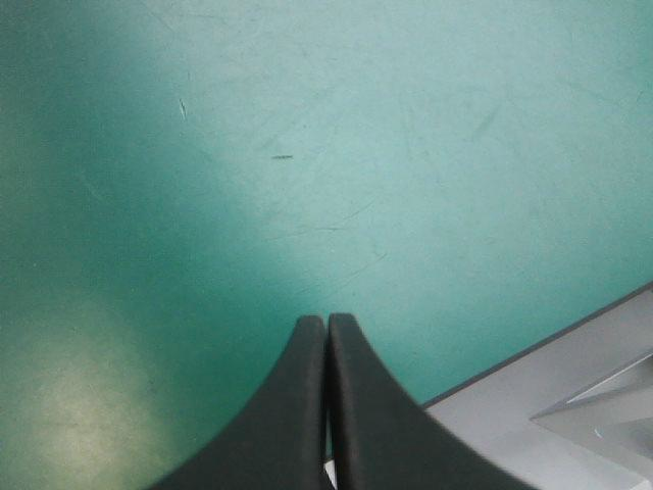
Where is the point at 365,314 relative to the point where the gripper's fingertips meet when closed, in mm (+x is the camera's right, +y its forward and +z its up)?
(18, 109, -12)

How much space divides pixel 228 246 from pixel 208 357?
4.9 centimetres

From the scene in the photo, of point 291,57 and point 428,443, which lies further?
point 291,57

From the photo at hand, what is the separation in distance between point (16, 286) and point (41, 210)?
0.034 meters

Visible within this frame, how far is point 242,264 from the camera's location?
0.750 feet

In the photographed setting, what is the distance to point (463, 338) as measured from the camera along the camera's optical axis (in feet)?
0.756

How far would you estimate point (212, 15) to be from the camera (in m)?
0.243

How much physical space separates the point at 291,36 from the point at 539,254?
0.515 feet

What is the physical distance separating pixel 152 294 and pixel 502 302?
0.520ft

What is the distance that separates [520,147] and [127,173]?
0.608 feet

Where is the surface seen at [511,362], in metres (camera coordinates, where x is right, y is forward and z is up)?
(0.086, 0.230, -0.065)

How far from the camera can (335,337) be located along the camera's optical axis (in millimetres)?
103

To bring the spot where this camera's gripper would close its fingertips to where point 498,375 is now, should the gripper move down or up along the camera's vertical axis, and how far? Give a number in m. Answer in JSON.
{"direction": "down", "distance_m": 0.039}

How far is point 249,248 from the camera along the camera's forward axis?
230 mm

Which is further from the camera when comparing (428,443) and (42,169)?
(42,169)

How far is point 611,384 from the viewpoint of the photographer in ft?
0.759

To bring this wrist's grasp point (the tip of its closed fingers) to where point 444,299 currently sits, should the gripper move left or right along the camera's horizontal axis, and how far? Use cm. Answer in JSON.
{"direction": "right", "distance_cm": 5.4}

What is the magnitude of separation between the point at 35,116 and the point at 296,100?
11.9cm

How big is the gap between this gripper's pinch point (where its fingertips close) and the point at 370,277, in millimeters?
114

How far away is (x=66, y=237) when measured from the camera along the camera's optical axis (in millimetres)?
225

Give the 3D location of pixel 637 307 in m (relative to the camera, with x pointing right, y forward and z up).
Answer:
(0.146, 0.237, -0.041)

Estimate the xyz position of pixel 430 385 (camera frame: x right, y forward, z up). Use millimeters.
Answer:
(48, 227, -74)

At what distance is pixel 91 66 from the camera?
0.236m

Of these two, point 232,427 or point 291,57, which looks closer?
point 232,427

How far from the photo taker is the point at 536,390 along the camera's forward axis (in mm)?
229
